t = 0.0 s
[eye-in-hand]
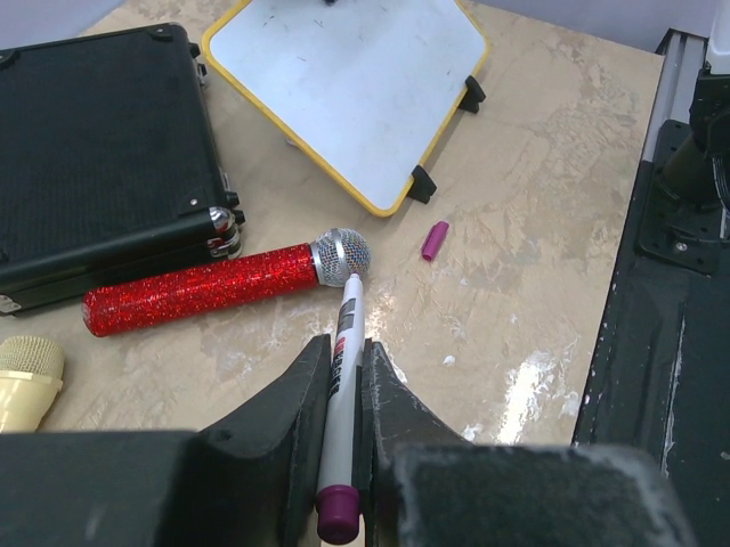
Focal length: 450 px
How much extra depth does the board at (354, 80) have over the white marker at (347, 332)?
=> 10.0 in
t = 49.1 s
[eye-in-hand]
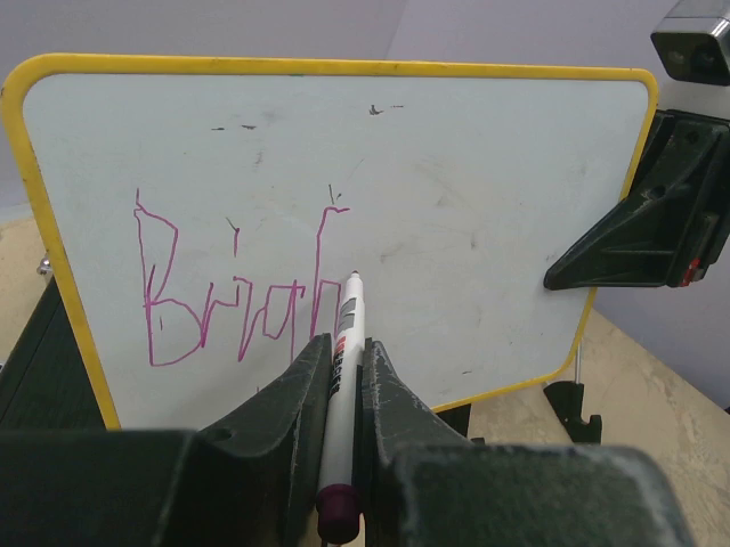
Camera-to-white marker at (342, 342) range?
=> 5.7 in
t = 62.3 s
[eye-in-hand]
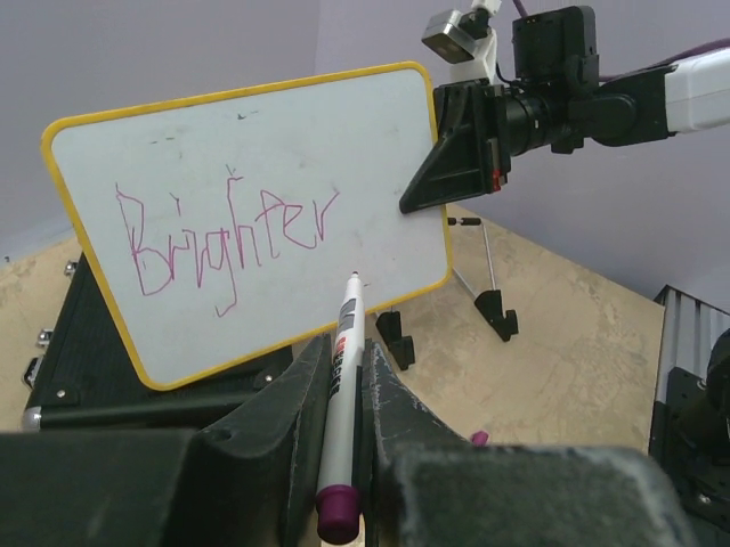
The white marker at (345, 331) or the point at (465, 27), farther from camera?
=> the point at (465, 27)
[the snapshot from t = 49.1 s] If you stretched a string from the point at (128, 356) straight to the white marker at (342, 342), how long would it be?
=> 4.3 in
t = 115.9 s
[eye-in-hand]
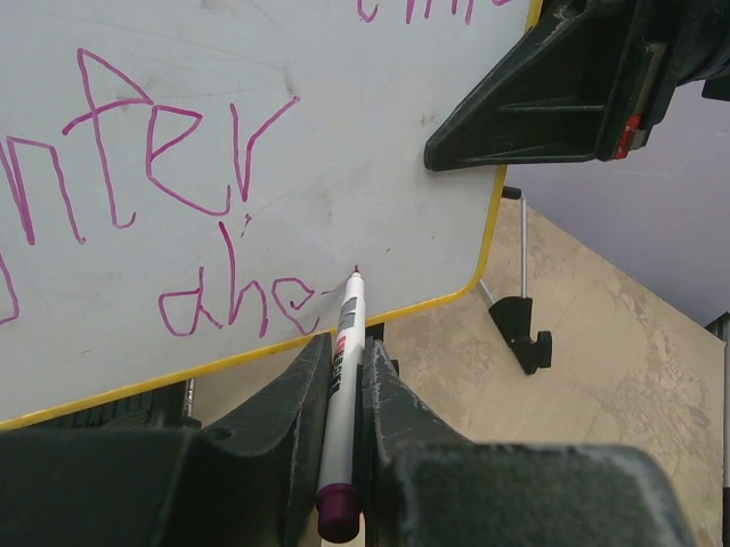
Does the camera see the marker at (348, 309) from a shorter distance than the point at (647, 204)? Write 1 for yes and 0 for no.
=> 1
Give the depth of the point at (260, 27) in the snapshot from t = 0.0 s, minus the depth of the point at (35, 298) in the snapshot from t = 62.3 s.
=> -4.4 in
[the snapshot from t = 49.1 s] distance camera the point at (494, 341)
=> 11.1 in
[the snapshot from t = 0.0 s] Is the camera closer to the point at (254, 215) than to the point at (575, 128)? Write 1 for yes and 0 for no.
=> 1
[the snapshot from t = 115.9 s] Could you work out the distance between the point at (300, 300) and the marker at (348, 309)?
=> 1.8 in
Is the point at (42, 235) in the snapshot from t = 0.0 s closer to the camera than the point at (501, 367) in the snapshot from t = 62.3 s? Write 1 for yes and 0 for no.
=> 1
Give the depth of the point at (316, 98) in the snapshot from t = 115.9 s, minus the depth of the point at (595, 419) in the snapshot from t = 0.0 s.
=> -7.1 in
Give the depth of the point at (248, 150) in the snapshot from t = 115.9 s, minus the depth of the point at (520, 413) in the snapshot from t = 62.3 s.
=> -12.8 in
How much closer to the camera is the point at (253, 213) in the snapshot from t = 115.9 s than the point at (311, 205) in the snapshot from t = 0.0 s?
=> 10.5 in
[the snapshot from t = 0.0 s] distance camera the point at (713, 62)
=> 13.3 in
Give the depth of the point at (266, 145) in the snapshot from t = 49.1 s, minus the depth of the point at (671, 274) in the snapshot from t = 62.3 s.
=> -20.9 in
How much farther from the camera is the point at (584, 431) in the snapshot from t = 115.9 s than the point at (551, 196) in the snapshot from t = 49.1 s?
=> 4.8 in
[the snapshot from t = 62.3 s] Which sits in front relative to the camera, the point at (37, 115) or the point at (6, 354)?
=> the point at (6, 354)
